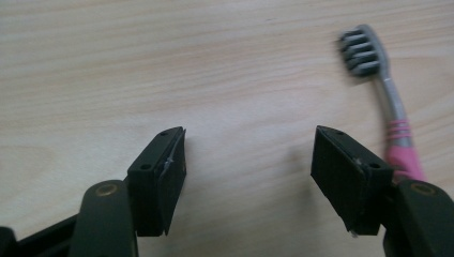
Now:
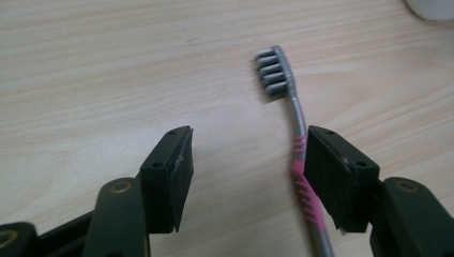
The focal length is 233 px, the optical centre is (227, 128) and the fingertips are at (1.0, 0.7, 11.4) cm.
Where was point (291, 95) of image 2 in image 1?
[383, 76]
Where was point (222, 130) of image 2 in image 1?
[305, 112]
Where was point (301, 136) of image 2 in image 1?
[398, 120]
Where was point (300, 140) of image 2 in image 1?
[396, 125]
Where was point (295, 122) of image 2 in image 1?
[388, 106]
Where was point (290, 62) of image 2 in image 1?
[381, 42]
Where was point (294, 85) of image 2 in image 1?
[387, 65]
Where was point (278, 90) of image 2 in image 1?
[370, 70]
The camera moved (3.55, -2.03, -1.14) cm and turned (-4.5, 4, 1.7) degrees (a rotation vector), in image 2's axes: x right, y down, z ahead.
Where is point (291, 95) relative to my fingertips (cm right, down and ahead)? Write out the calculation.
Match in image 1: (383, 76)
Lens distortion: small
Corrected for the turn = (383, 76) rotated by (4.5, -4, -1.7) degrees = (362, 55)
Shift in x = 362 − 291 = 71 px
Pixels from centre = 362 − 227 = 135 px
Depth = (focal length × move right − pixels from centre × move ahead) / shift = (233 × 3.55 − 135 × (-1.14)) / 71 = (827.15 − (-153.9)) / 71 = 981.05 / 71 = 13.8 cm
Right of the camera = (x − centre x) × depth / focal length = (291 − 227) × 13.8 / 233 = 3.8 cm
Down from the camera = (y − centre y) × depth / focal length = (95 − 128) × 13.8 / 233 = -2.0 cm
Offset = (right, down, depth) − fingertips = (3.8, -2.0, 13.8) − (1.0, 0.7, 11.4) = (2.8, -2.7, 2.4) cm
Would closing now pinch that exact spot? no
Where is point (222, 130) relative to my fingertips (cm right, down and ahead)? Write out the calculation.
Match in image 1: (305, 112)
Lens distortion: small
Corrected for the turn = (305, 112) rotated by (4.5, -4, -1.7) degrees = (287, 92)
Shift in x = 287 − 222 = 65 px
Pixels from centre = 287 − 227 = 60 px
Depth = (focal length × move right − pixels from centre × move ahead) / shift = (233 × 3.55 − 60 × (-1.14)) / 65 = (827.15 − (-68.4)) / 65 = 895.55 / 65 = 13.8 cm
Right of the camera = (x − centre x) × depth / focal length = (222 − 227) × 13.8 / 233 = -0.3 cm
Down from the camera = (y − centre y) × depth / focal length = (130 − 128) × 13.8 / 233 = 0.1 cm
Offset = (right, down, depth) − fingertips = (-0.3, 0.1, 13.8) − (1.0, 0.7, 11.4) = (-1.3, -0.6, 2.4) cm
Would closing now pinch that exact spot? no
